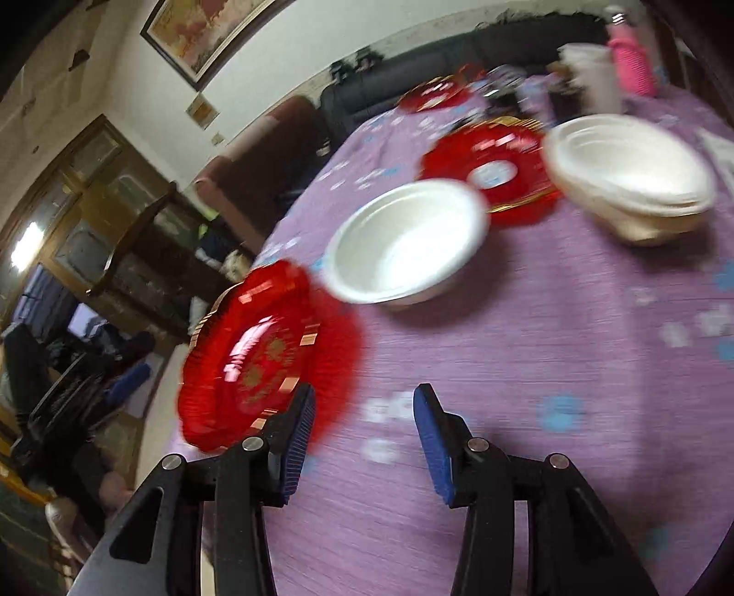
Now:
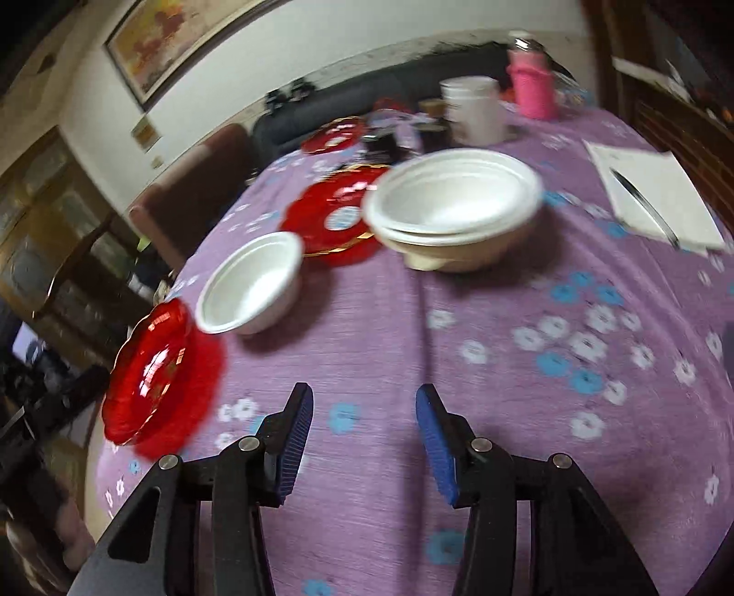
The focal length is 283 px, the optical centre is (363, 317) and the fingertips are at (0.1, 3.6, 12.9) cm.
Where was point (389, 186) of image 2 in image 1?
[563, 141]
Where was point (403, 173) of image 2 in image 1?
[570, 130]
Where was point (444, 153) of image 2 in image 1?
[598, 117]
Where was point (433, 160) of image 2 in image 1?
[593, 122]
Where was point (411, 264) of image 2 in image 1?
[627, 232]
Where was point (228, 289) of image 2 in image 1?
[361, 250]
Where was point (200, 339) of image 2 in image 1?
[324, 311]
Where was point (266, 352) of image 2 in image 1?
[430, 329]
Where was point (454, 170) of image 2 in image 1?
[623, 136]
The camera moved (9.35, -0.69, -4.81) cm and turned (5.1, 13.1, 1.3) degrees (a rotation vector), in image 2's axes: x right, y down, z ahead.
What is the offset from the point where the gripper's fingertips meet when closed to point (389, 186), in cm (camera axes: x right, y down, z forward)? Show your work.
Match in image 1: (563, 141)
Lens distortion: too large to triangulate
Estimated depth ≈ 24.6 cm
Right of the camera ≈ 2.5 cm
Down from the camera ≈ -12.4 cm
From the fingertips = (right, down, depth) − fingertips = (2.5, -12.4, 24.6) − (0.1, 3.6, 12.9) = (2.4, -16.0, 11.7) cm
Between the fingers? no
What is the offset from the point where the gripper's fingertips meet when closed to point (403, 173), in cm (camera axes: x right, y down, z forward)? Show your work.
Match in image 1: (570, 130)
Lens distortion: too large to triangulate
Estimated depth ≈ 25.2 cm
Right of the camera ≈ 4.1 cm
Down from the camera ≈ -14.3 cm
From the fingertips = (right, down, depth) − fingertips = (4.1, -14.3, 25.2) − (0.1, 3.6, 12.9) = (4.0, -17.9, 12.3) cm
Between the fingers? no
